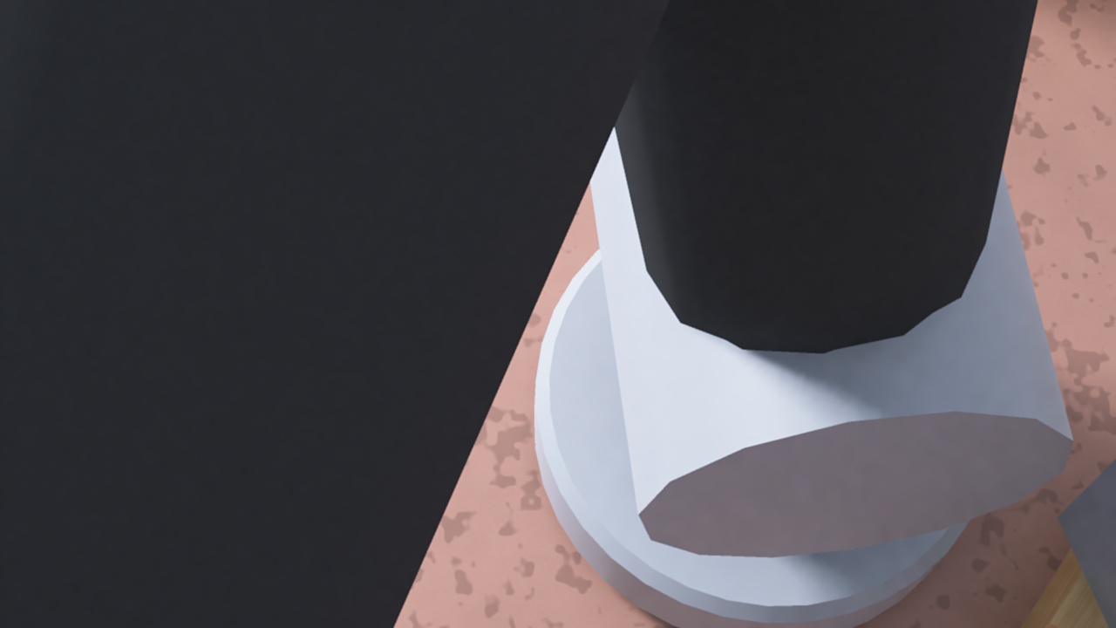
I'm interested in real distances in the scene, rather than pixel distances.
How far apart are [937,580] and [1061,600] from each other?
59mm

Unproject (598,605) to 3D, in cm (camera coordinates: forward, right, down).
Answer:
(52.4, 1.3, 9.1)

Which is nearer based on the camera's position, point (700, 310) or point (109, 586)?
point (109, 586)

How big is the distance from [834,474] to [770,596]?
3.74 inches

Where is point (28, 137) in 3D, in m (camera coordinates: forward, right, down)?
(0.143, -0.045, -0.015)

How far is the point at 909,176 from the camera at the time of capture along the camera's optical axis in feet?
1.02

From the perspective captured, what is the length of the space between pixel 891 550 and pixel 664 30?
26.4cm

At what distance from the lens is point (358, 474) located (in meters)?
0.17

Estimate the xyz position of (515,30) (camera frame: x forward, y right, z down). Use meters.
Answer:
(0.146, -0.004, -0.025)

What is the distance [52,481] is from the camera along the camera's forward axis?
0.513 ft

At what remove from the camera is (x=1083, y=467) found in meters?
0.55

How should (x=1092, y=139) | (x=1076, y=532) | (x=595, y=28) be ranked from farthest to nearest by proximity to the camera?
1. (x=1092, y=139)
2. (x=1076, y=532)
3. (x=595, y=28)

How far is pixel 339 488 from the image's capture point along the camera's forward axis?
0.17 meters

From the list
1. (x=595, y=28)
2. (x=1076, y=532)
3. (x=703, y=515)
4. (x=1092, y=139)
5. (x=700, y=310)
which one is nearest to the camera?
(x=595, y=28)

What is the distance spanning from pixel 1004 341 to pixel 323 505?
0.852 feet

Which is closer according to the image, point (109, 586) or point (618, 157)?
point (109, 586)

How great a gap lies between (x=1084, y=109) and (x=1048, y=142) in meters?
0.02

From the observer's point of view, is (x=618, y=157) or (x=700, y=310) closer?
(x=700, y=310)

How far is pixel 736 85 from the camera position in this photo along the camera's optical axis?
279 millimetres

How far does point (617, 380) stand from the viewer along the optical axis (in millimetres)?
518

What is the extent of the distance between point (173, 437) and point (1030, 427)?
0.915 ft

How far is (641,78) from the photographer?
29.9 cm

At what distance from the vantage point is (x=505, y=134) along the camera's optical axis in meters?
0.15
